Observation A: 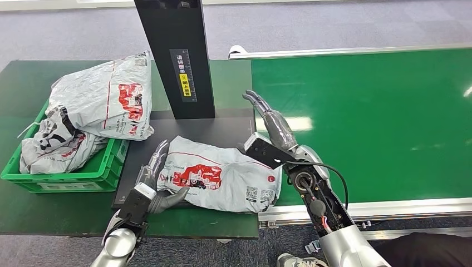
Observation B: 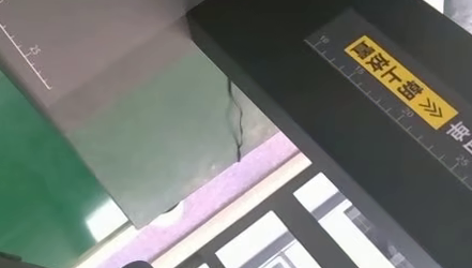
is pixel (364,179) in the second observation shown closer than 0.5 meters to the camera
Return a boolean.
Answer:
True
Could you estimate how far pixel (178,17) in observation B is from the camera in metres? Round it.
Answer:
0.41
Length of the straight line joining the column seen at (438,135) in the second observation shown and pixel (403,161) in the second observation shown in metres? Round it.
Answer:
0.03
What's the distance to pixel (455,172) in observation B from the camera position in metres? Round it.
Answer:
0.31
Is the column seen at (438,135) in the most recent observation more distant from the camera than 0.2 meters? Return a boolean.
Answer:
True
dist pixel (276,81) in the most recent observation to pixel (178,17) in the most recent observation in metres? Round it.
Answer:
0.11
